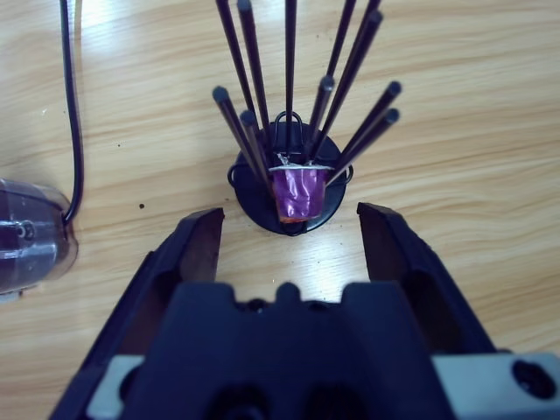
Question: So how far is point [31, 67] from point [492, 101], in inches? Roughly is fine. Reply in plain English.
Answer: distance from point [31, 67] to point [492, 101] is roughly 19 inches

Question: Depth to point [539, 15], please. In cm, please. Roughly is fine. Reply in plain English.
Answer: Relative to the camera, point [539, 15] sits at a depth of 27 centimetres.

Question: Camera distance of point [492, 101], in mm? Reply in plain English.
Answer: The distance between the lens and point [492, 101] is 265 millimetres.

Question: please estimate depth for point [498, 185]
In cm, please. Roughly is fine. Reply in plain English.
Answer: The depth of point [498, 185] is 27 centimetres.

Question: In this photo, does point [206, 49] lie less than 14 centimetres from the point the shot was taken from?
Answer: no

